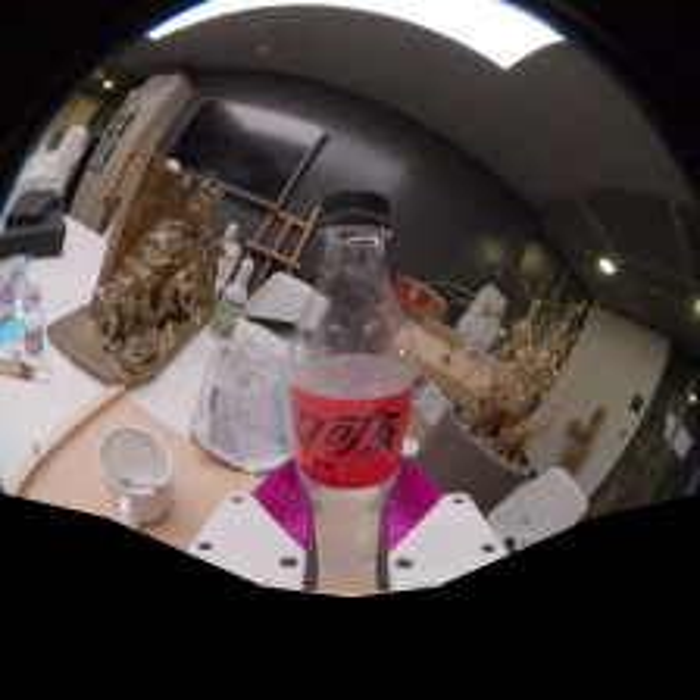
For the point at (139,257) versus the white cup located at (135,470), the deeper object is the point at (139,257).
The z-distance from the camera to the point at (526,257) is 247.1 cm.
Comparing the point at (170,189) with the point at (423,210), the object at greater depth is the point at (423,210).
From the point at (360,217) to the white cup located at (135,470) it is 34.8 cm.
